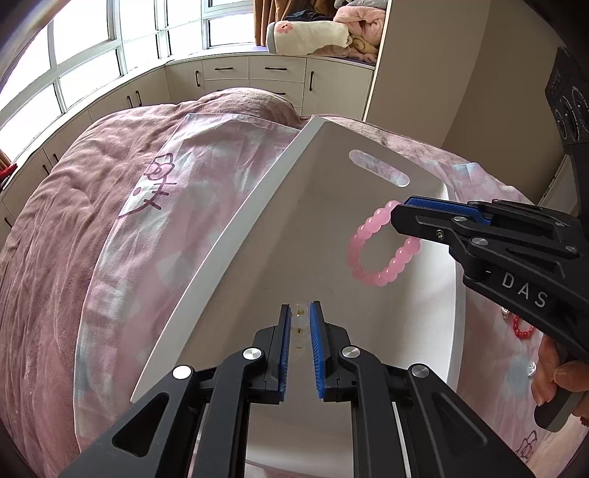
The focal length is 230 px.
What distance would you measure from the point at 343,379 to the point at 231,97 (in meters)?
0.493

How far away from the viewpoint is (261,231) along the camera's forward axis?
0.158 m

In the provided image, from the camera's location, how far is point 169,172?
25.3 centimetres

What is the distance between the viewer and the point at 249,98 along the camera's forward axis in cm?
36.9

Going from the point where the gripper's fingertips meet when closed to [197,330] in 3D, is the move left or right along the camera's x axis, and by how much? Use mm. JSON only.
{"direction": "left", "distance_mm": 49}

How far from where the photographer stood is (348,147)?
23.5 cm

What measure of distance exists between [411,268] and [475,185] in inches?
12.69

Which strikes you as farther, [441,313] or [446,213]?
[441,313]

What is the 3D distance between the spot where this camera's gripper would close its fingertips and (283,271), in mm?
105

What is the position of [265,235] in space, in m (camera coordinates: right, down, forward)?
(-0.025, -0.014, 0.176)

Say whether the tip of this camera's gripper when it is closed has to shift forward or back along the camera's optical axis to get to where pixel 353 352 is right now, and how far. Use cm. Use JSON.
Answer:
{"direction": "back", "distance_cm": 5.3}

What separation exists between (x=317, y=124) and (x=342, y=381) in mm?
225

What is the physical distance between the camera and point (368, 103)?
80.3 cm

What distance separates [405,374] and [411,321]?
0.148 meters

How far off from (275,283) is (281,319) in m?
0.122

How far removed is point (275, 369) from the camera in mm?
73

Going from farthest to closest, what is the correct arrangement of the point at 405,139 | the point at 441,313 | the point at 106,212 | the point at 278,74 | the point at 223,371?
the point at 278,74
the point at 405,139
the point at 106,212
the point at 441,313
the point at 223,371

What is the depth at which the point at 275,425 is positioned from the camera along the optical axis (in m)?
0.159

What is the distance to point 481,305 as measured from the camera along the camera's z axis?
23.9 centimetres

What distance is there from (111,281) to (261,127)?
327 millimetres

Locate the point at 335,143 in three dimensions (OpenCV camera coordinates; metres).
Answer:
(0.045, -0.126, 0.236)

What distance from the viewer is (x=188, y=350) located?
96 millimetres

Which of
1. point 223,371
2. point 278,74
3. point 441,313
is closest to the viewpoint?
point 223,371

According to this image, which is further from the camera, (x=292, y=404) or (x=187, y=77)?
(x=187, y=77)

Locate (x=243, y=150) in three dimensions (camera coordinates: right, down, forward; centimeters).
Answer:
(-8.2, -16.0, 31.8)

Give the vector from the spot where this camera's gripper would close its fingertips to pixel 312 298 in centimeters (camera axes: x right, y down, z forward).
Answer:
(1.6, 1.0, 9.4)
